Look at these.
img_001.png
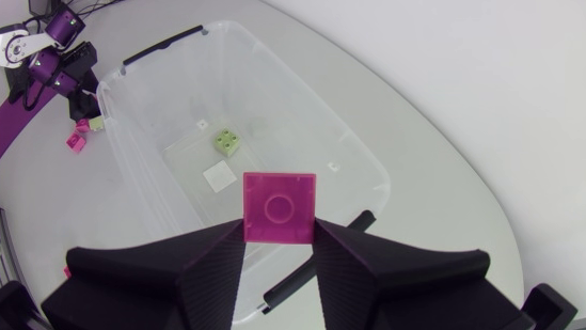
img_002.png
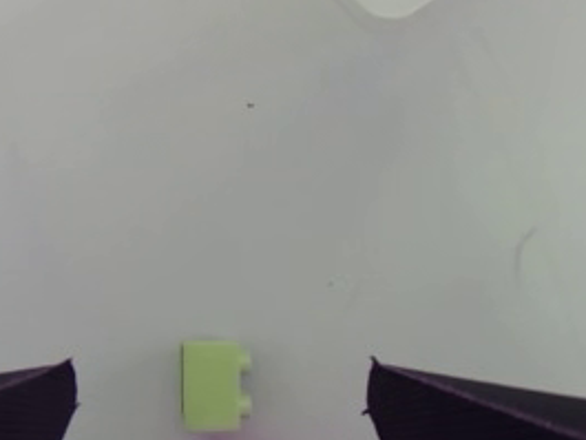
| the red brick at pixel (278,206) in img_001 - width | 0.030 meters |
